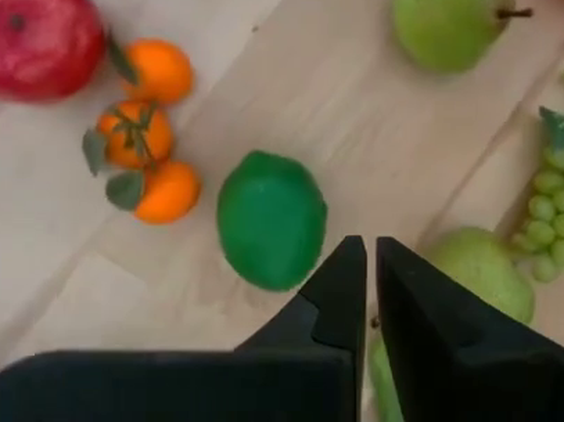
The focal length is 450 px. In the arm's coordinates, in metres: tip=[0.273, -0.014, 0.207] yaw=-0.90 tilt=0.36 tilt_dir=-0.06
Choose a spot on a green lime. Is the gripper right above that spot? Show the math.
Green lime: at (270, 217)
Where the gripper would land: (278, 188)
Error right in the image ~ -0.005 m
Error up in the image ~ -0.016 m
Image right, in the arm's axes = (cos(yaw), sin(yaw)) = (cos(-0.90), sin(-0.90)) = (0.622, -0.783)
Image up, in the arm's axes = (-sin(yaw), cos(yaw)) = (0.783, 0.622)
Move = error right * image right + error up * image up = -0.005 * (0.622, -0.783) + (-0.016) * (0.783, 0.622) = (-0.016, -0.006) m
New position = tip + move = (0.273, -0.014) + (-0.016, -0.006) = (0.257, -0.020) m
Length of the move = sqrt((-0.016)**2 + (-0.006)**2) = 0.017 m
Lined up (within 0.02 m)? 0.017 < 0.02, so yes
